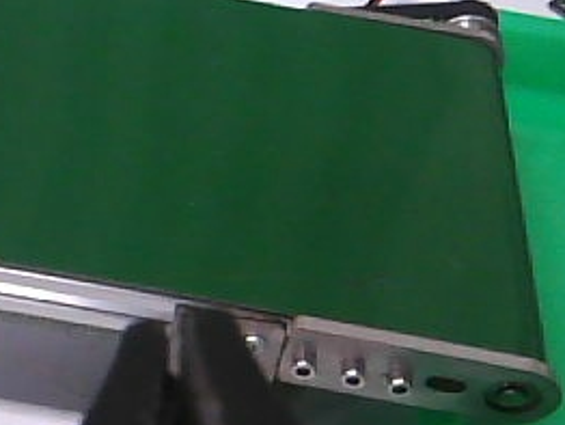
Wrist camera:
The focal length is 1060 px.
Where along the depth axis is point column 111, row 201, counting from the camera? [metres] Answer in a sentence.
Measured from the camera, point column 111, row 201 is 0.326 m away.
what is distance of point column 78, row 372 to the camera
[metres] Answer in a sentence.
The distance from the camera to point column 78, row 372 is 0.339 m.
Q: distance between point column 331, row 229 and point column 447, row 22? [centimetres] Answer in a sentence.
The estimated distance from point column 447, row 22 to point column 331, row 229 is 12.6 cm.
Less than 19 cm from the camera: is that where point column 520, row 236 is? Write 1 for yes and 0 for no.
0
